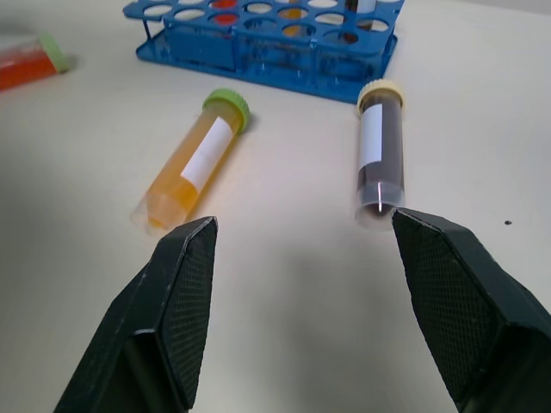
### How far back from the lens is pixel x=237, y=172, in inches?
8.9

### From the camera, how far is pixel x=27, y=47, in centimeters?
30.8

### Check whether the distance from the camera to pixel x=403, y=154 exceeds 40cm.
No.

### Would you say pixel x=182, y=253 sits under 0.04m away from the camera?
No.

